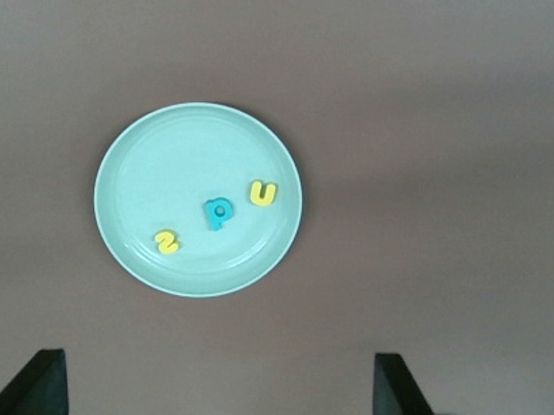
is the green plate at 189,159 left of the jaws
Yes
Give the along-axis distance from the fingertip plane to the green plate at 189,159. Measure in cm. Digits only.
35.1
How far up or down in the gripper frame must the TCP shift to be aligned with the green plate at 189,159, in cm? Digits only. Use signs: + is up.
+3.4
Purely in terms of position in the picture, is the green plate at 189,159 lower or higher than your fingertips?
Higher
